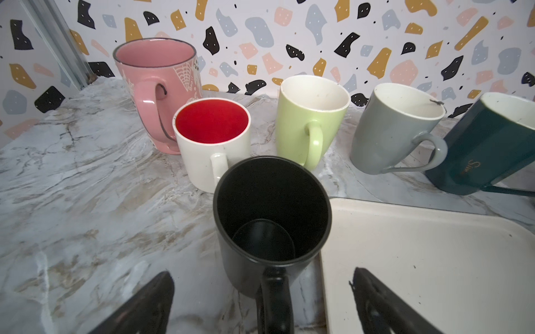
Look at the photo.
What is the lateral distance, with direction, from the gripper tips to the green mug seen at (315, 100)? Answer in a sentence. The arm's lateral step to align the jaws with the green mug seen at (315, 100) is 6.8cm right.
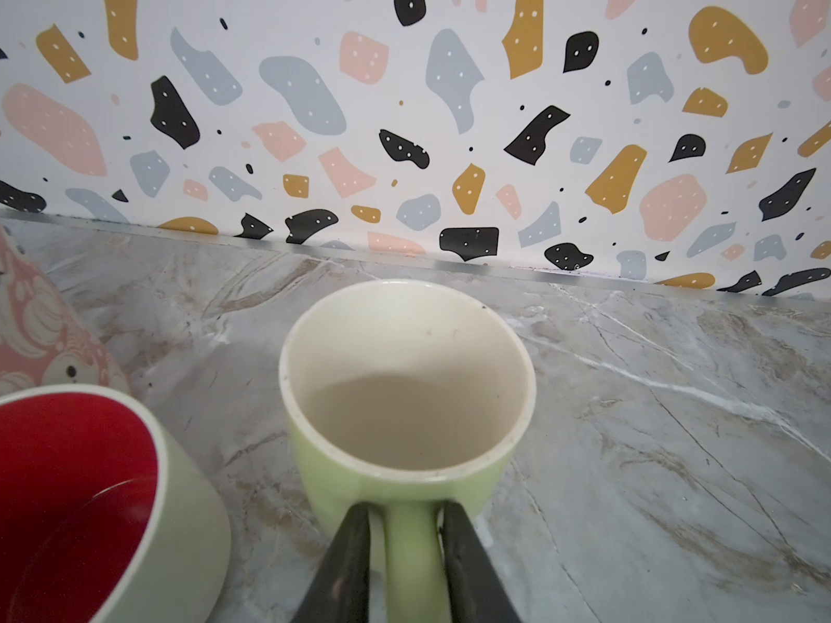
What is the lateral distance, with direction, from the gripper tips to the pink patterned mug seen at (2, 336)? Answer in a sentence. The arm's lateral step to align the jaws with the pink patterned mug seen at (2, 336) is 14.1cm left.
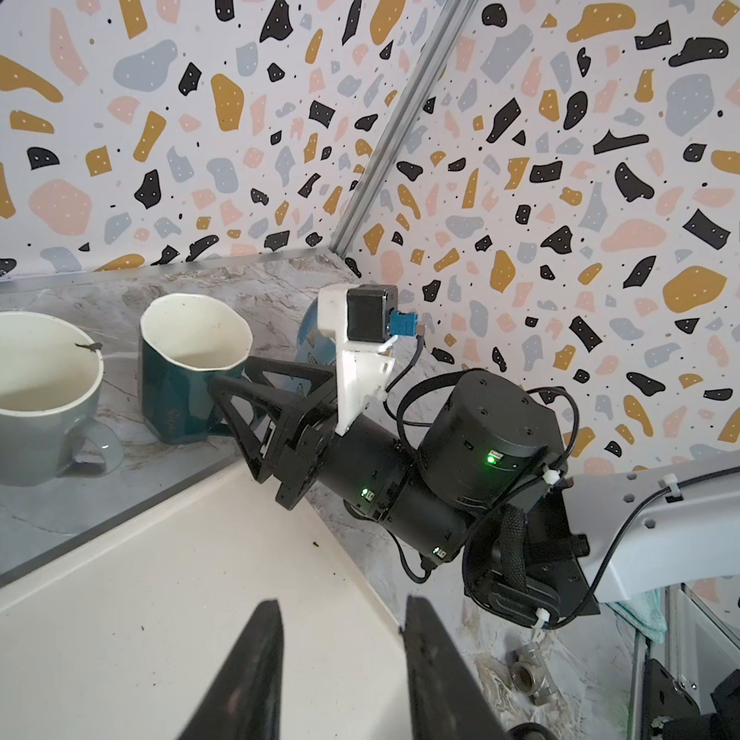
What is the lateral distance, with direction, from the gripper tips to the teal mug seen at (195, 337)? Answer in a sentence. The arm's lateral step to align the jaws with the teal mug seen at (195, 337) is 13.2cm left.
